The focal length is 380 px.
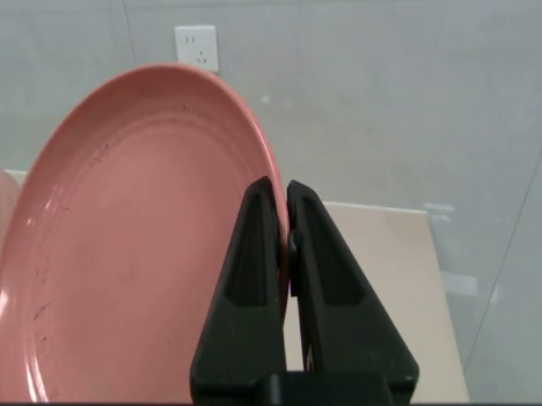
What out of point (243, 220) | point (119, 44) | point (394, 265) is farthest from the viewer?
point (119, 44)

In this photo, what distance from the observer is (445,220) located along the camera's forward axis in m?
0.794

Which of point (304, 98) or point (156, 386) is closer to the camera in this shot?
point (156, 386)

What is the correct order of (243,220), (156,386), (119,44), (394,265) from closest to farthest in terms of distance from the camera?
(243,220), (156,386), (394,265), (119,44)

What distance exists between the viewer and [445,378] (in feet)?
1.338

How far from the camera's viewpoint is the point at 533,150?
677mm

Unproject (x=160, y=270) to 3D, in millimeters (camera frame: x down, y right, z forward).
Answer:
(28, -47, 155)

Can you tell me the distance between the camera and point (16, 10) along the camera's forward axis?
0.781m

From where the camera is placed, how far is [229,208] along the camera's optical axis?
0.141 meters

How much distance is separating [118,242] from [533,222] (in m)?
0.824

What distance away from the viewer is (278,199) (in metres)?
0.108

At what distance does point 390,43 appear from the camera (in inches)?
25.34

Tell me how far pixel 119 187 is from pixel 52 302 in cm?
6.1

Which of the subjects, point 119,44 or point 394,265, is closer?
point 394,265

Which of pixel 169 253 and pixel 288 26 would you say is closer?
pixel 169 253

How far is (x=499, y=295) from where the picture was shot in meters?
0.852

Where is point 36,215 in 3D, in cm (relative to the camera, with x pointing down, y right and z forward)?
(0.6, -11.6, 17.8)

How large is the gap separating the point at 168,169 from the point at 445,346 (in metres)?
0.417

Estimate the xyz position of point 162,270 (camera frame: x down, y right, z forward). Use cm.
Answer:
(2.8, -4.6, 15.5)

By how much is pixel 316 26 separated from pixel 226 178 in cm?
60.6

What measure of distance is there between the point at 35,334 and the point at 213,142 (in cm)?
11.9

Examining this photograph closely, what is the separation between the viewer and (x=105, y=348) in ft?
0.509

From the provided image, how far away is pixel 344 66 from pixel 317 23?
0.088 meters
